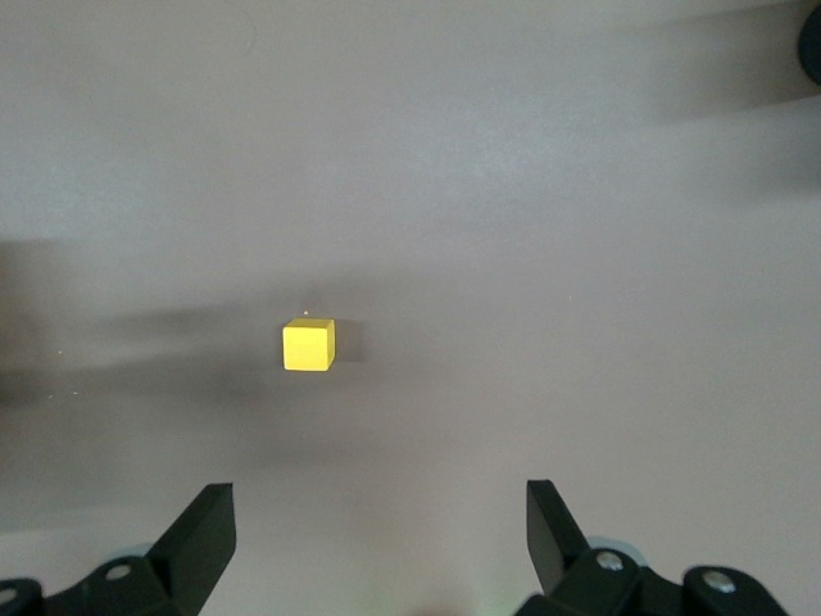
**Question:** Check whether the block near (309, 344) lies right of the TCP.
A: No
B: Yes
**Answer:** A: No

**Question:** Would moving the gripper 20 centimetres in its pointing direction leave it still before the block near (309, 344)?
A: No
B: Yes
**Answer:** B: Yes

